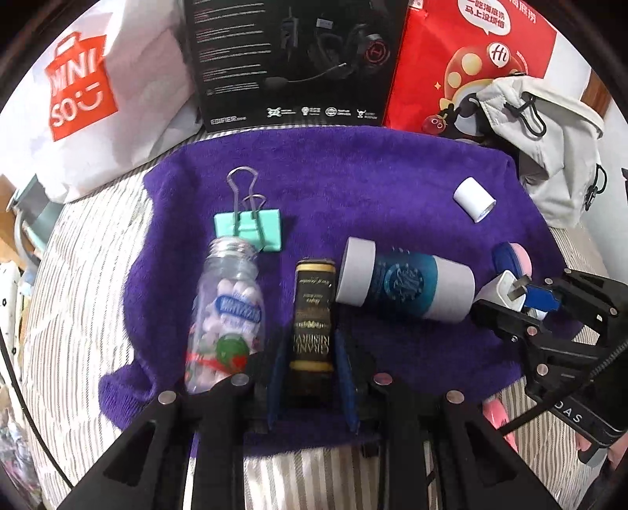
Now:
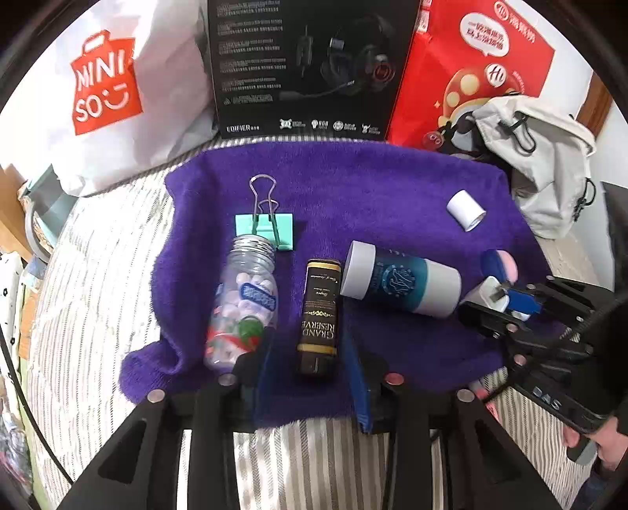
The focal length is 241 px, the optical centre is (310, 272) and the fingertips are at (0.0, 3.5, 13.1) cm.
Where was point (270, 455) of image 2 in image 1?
[263, 481]
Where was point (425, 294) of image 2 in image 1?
[435, 297]
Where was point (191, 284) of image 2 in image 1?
[166, 297]
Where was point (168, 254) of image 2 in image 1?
[141, 264]
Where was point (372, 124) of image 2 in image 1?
[368, 109]
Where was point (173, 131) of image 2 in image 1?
[153, 128]
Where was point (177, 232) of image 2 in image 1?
[151, 238]
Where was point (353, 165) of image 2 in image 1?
[348, 153]
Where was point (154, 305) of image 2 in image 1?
[125, 321]
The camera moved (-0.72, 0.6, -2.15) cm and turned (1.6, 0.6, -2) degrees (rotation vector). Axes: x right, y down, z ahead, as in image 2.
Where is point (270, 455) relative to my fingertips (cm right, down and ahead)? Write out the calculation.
Match in image 1: (263, 481)
Lens distortion: too large to triangulate
Depth by eye ≈ 11.1 cm
Right of the camera ≈ -2.3 cm
Down from the camera ≈ 10.9 cm
From the fingertips = (right, down, depth) − fingertips = (-2.3, 10.9, 11.1) − (0.0, 3.5, 13.1) = (-2.3, 7.4, -2.0) cm
Would the fingertips close on that exact spot? no
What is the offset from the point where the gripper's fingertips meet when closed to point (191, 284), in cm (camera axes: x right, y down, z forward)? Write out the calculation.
Match in image 1: (166, 297)
Lens distortion: too large to triangulate
Depth by eye ≈ 13.3 cm
Right of the camera ≈ -7.2 cm
Down from the camera ≈ 0.7 cm
From the fingertips = (right, down, depth) − fingertips = (-7.2, 0.7, 13.3) − (0.0, 3.5, 13.1) = (-7.2, -2.8, 0.2) cm
Would the fingertips close on that exact spot? no
